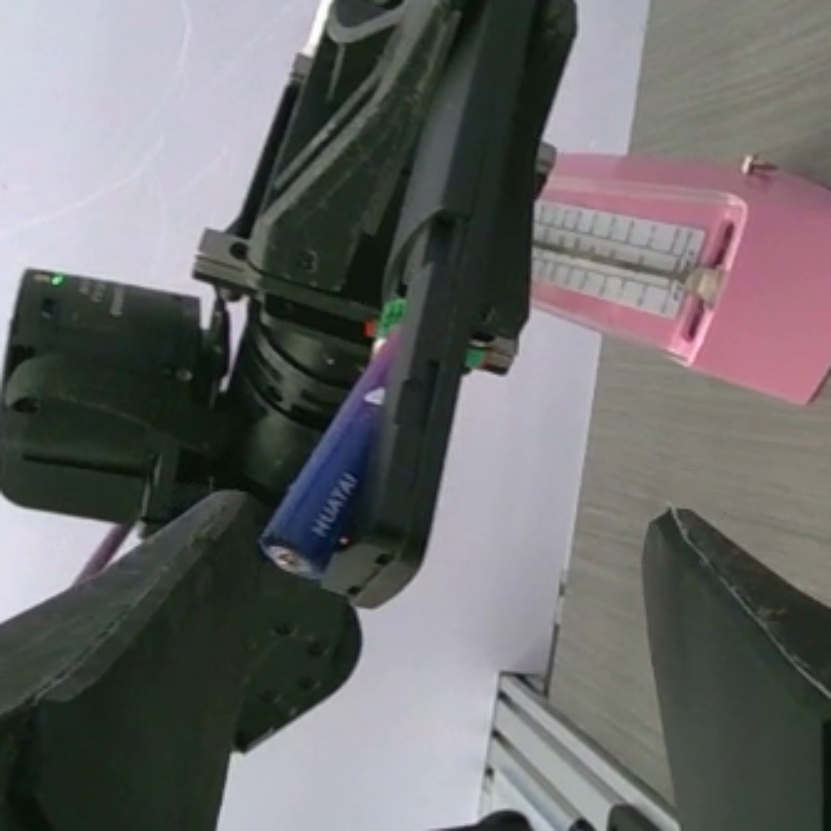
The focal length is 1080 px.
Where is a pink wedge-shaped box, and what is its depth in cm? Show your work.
Pixel: (704, 268)
Edge pixels: (664, 347), (732, 170)
Size in pixels = √((732 - 664)² + (347 - 170)²) = 190 px
Real size ≈ 8.6 cm
Distance = focal length × real size / size in pixels = 1080 × 8.6 / 190 = 48.9 cm
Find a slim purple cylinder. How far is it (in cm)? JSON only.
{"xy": [320, 492], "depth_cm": 15.9}
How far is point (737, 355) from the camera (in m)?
0.488
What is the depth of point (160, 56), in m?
0.717
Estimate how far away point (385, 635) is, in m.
0.795
